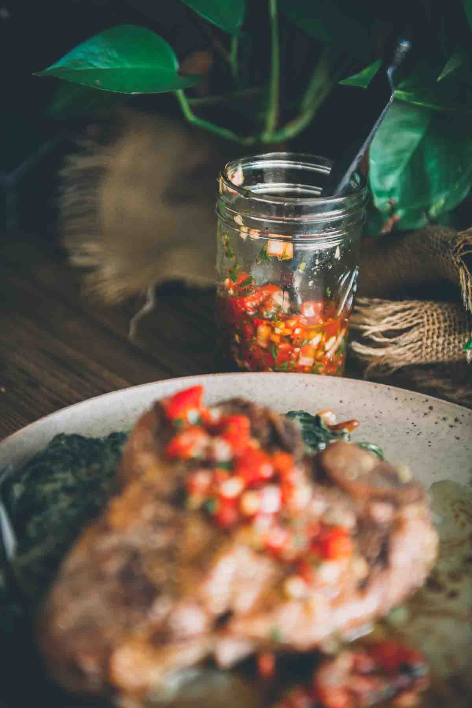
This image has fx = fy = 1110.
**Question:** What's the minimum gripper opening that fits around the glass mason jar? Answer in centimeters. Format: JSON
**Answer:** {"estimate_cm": 6.7}

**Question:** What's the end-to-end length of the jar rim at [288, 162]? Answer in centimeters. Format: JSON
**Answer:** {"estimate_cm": 7.3}

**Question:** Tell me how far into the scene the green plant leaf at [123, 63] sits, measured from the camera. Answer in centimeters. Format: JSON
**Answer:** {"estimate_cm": 56.5}

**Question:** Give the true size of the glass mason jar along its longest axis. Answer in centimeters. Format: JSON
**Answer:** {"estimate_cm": 10.5}

